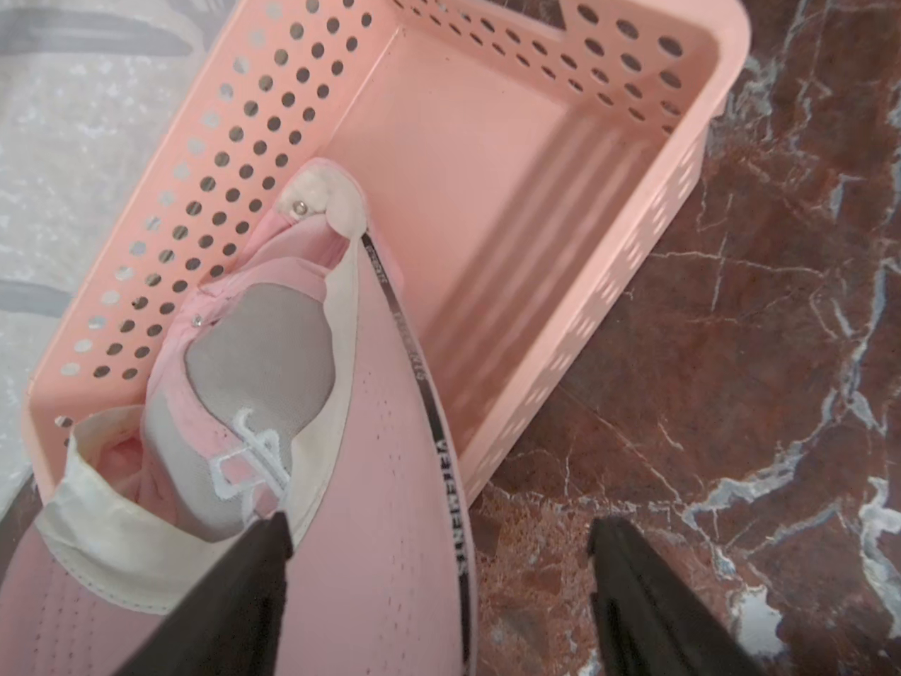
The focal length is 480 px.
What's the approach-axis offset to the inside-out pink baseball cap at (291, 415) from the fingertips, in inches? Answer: For the fingertips to be even with the inside-out pink baseball cap at (291, 415), the arm must advance 3.1 inches.
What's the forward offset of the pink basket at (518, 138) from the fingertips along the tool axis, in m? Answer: The pink basket at (518, 138) lies ahead of the gripper tips, along the gripper axis, by 0.168 metres.
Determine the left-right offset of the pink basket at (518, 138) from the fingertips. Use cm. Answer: Laterally, the pink basket at (518, 138) lies away from the gripper tips by 3.9 centimetres to the right.
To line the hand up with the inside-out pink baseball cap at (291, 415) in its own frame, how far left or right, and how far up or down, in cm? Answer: To center the inside-out pink baseball cap at (291, 415) on the tool axis, the gripper moves 5.7 centimetres to the left and 4.2 centimetres down.
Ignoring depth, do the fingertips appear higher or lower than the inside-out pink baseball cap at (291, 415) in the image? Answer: In the image, the fingertips appear lower than the inside-out pink baseball cap at (291, 415).
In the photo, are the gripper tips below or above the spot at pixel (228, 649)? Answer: In the photo, the gripper tips are above the spot at pixel (228, 649).
